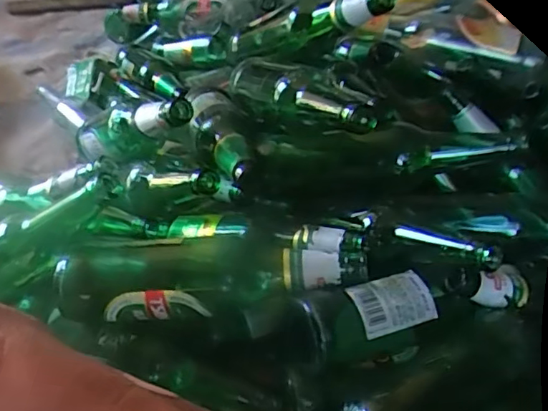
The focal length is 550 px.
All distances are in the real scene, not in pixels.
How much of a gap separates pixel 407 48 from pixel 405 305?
1.367ft

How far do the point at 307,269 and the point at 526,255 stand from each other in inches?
10.28

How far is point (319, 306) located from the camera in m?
0.459

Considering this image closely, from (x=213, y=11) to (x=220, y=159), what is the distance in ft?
1.581

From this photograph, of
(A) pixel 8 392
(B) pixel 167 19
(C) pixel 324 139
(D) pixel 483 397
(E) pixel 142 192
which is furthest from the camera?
(B) pixel 167 19

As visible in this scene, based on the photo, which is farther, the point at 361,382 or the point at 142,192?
the point at 142,192

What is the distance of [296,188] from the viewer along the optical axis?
0.592m

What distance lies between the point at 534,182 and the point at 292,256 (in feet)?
1.073

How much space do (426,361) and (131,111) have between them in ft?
1.289

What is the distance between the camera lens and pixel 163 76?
89.4 centimetres

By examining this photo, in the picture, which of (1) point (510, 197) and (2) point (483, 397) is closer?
(2) point (483, 397)

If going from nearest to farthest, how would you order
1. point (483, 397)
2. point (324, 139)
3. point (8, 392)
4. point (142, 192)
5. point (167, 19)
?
point (8, 392)
point (483, 397)
point (324, 139)
point (142, 192)
point (167, 19)

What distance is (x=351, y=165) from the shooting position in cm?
55.8

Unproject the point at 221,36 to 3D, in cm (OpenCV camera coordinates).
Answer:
(-7.3, -23.5, 76.8)

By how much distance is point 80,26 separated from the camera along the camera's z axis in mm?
1250

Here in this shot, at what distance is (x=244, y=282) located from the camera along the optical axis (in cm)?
48.7

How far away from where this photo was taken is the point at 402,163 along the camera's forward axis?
540mm

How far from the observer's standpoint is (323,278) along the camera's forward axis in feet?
1.530

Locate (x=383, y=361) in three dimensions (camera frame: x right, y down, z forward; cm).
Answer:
(9.6, 13.7, 48.4)

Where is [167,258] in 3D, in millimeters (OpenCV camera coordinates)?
(-92, 46, 480)

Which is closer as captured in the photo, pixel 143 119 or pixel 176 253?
pixel 176 253

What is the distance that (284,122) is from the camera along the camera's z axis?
1.856 ft

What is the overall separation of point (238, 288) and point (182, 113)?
196mm
